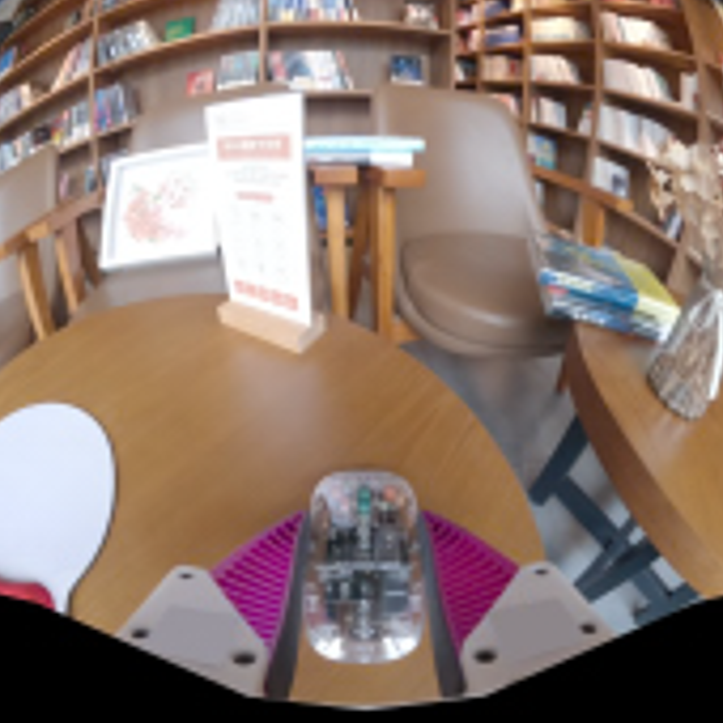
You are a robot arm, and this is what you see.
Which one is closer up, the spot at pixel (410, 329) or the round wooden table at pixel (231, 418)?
round wooden table at pixel (231, 418)
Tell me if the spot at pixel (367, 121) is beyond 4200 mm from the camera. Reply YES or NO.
NO
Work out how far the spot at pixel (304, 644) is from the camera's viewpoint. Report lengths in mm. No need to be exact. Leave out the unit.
146
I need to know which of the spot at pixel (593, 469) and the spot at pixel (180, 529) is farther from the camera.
spot at pixel (593, 469)
